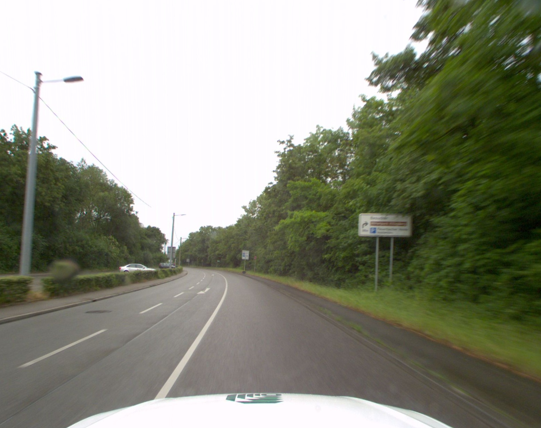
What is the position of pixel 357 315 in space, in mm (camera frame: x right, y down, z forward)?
(2455, 2854, 9502)

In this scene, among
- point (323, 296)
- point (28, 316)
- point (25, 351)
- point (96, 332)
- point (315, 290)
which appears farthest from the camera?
point (315, 290)

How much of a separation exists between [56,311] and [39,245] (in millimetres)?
37547

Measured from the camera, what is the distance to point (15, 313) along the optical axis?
9447 millimetres

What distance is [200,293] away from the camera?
18.3 meters

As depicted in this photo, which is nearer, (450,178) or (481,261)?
(481,261)

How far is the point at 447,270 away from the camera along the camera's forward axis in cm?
1052

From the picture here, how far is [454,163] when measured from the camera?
6.79 meters

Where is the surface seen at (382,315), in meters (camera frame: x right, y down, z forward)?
(2.95, 2.68, 8.92)

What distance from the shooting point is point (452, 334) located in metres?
6.32

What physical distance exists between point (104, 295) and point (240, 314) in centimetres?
921

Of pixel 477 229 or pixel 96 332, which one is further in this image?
pixel 477 229

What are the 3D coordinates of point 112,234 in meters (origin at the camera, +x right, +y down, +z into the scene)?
(-35.35, 4.51, 73.29)

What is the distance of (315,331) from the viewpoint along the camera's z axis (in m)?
7.60

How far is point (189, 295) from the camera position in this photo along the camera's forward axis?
56.9ft

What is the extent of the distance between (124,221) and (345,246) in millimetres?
69128

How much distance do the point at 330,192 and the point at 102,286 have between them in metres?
15.2

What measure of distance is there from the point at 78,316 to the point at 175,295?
23.6 ft

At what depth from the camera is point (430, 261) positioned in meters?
11.6

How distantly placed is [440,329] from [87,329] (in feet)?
26.2

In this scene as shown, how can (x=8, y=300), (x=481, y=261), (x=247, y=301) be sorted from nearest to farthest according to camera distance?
(x=481, y=261)
(x=8, y=300)
(x=247, y=301)

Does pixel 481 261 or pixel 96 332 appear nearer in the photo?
pixel 96 332

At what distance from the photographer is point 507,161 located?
6739 millimetres
